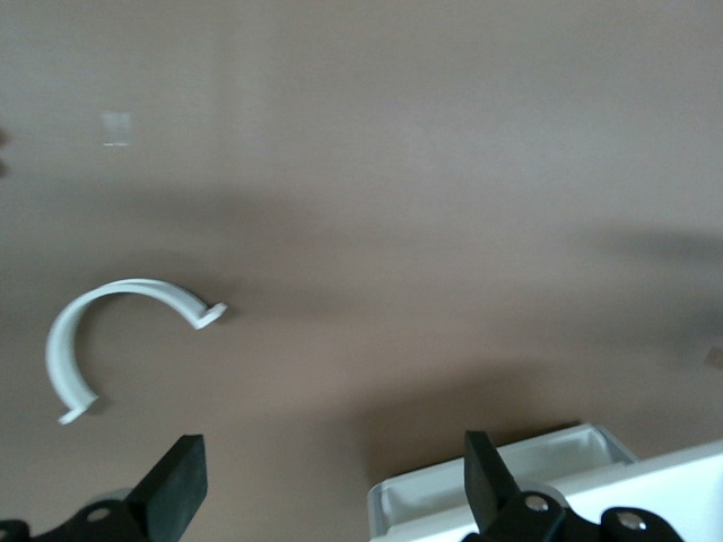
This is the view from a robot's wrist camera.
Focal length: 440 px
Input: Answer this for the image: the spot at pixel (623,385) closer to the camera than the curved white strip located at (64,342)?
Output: no
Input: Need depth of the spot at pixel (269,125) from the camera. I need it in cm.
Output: 40.7 centimetres
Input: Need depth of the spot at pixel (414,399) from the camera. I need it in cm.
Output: 48.9 centimetres
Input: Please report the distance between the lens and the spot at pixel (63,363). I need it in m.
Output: 0.434 metres
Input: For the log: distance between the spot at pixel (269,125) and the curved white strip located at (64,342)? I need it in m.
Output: 0.295 metres
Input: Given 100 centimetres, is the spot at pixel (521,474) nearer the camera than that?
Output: yes
